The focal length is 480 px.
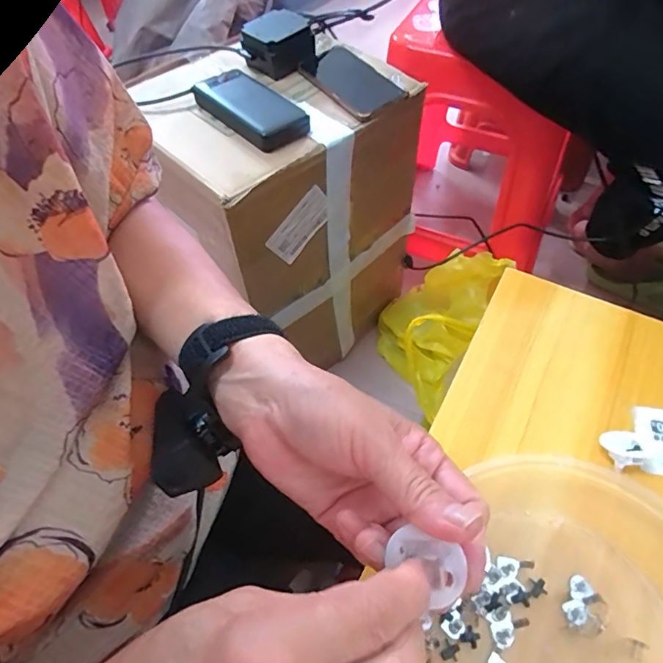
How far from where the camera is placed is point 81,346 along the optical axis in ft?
0.87

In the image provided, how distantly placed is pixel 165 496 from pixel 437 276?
1.989 ft

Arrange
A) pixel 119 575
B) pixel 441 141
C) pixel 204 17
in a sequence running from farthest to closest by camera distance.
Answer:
pixel 204 17
pixel 441 141
pixel 119 575

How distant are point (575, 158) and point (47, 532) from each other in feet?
3.94

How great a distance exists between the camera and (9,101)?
19.9 centimetres

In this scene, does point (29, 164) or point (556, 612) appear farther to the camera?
point (556, 612)

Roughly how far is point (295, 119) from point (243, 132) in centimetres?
6.4

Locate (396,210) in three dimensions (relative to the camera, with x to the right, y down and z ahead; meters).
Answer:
(0.104, -0.192, 0.770)

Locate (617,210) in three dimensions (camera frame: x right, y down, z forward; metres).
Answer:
(0.425, -0.179, 0.717)

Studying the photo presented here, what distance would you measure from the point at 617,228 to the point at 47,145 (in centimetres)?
78.6

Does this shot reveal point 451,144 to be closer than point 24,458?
No

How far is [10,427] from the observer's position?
23.6 centimetres

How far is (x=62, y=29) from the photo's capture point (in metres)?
0.25

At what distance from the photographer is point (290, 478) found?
0.24m

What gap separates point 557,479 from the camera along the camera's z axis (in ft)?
1.04

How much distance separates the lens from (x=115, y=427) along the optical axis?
11.03 inches

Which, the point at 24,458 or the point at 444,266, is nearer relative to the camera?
the point at 24,458

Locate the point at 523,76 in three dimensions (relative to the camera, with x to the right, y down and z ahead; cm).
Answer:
(25.2, -33.5, 63.4)

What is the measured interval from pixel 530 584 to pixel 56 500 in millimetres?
272

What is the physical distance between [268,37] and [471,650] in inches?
26.46

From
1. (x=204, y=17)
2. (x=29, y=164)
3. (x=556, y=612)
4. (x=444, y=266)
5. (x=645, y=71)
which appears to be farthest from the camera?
(x=204, y=17)

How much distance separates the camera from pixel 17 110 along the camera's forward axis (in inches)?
7.93

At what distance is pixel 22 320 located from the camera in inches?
9.09
